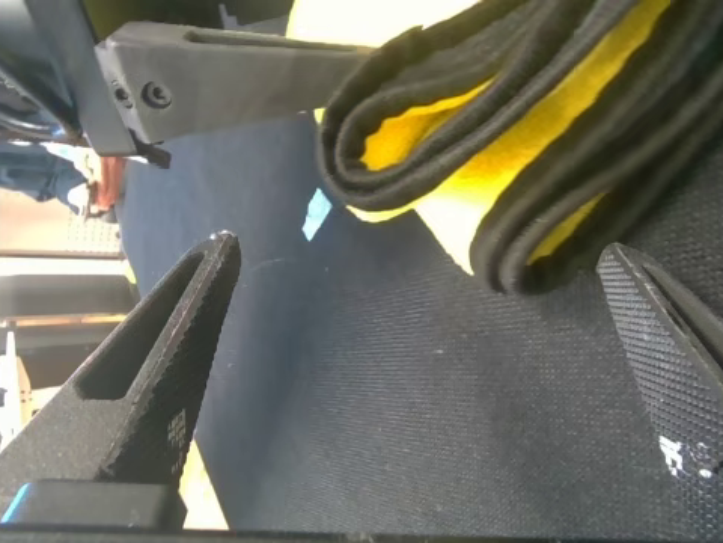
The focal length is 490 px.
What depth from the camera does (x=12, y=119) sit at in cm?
16.2

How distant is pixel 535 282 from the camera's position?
13.7 centimetres

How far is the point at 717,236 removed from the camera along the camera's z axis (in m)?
0.114

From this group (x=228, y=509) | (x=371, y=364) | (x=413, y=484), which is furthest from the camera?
(x=228, y=509)

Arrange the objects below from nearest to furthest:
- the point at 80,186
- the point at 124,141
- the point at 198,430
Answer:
the point at 124,141
the point at 198,430
the point at 80,186

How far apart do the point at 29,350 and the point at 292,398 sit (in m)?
2.248

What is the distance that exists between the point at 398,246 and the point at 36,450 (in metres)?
0.147

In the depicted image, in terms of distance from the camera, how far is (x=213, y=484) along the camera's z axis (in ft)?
1.136

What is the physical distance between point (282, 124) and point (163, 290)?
0.640ft

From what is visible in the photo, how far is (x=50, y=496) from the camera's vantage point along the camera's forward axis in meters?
0.065

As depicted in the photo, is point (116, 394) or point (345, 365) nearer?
point (116, 394)

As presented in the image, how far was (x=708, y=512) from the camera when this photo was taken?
3.17 inches

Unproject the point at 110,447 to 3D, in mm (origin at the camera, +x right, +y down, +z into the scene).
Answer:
(-37, 26, 73)

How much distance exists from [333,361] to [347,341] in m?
0.015

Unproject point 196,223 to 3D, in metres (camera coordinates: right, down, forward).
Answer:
(-0.125, -0.036, 0.375)

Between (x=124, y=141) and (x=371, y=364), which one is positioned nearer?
(x=124, y=141)

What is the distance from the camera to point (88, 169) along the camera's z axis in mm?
1015

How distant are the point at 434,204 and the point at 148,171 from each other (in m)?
0.407

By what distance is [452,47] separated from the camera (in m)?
0.121

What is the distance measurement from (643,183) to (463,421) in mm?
98

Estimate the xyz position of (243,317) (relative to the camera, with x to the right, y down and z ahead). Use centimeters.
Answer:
(-7.4, 2.9, 31.1)

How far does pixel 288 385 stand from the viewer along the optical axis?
0.268 metres

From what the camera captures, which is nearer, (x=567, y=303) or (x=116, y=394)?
(x=116, y=394)
